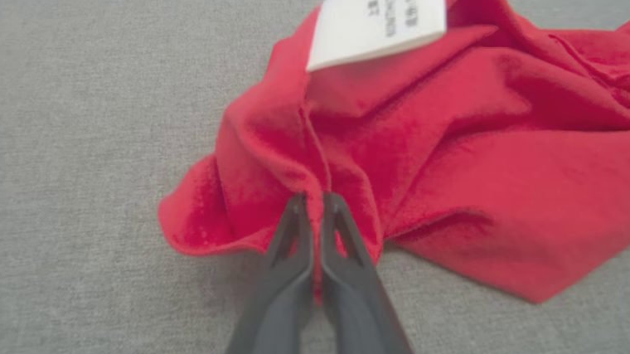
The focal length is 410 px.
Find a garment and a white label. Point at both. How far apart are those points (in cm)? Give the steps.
Garment: pixel (483, 144), depth ≈ 15.4 cm
White label: pixel (380, 18), depth ≈ 9.1 cm
Gap across the image ≈ 5.3 cm
Depth gap = 15.4 − 9.1 = 6.3 cm
Total distance = √(gap across the image² + depth gap²) = √(5.3² + 6.3²) = 8.2 cm
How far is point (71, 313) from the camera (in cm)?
12.8
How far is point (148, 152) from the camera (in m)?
0.173
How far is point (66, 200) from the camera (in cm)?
15.4
